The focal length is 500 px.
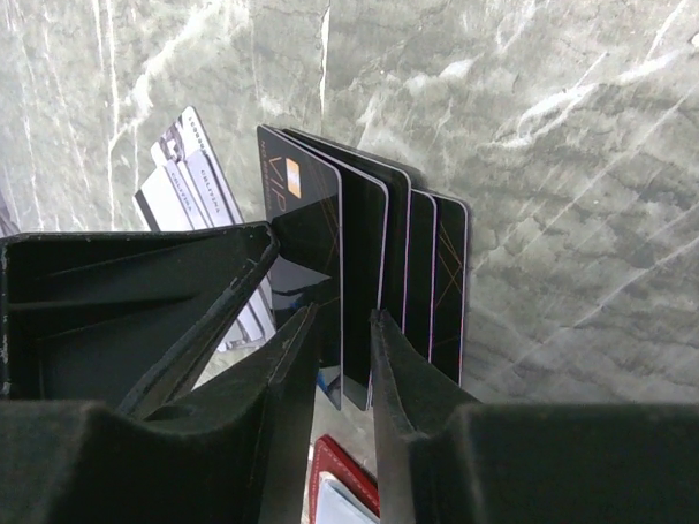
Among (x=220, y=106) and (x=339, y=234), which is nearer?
(x=339, y=234)

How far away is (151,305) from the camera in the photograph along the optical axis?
15.2 cm

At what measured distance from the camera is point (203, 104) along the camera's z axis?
186 millimetres

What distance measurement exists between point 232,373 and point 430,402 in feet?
0.13

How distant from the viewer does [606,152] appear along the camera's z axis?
91 millimetres

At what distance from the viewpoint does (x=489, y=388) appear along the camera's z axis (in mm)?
136

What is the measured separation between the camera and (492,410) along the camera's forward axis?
0.03 metres

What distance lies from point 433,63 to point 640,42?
43 millimetres

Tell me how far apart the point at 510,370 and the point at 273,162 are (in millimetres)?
97

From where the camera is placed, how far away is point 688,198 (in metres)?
0.09

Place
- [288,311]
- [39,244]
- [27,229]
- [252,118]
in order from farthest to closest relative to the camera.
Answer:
[27,229], [288,311], [252,118], [39,244]

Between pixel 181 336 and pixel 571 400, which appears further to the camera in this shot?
pixel 181 336

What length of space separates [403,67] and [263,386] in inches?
3.09

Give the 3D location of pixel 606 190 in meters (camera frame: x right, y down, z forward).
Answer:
(0.049, -0.014, 0.094)

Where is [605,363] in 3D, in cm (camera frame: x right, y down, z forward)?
(5.6, 2.2, 10.8)

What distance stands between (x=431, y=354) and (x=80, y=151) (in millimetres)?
272

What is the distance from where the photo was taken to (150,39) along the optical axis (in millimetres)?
196

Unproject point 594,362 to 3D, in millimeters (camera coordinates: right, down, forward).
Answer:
(55, 22, 110)

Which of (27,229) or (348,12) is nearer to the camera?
(348,12)

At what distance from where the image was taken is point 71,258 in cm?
15.3

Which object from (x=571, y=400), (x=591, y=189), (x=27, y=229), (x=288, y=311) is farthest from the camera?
(x=27, y=229)

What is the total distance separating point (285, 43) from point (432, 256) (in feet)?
0.24

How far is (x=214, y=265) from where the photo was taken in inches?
6.44
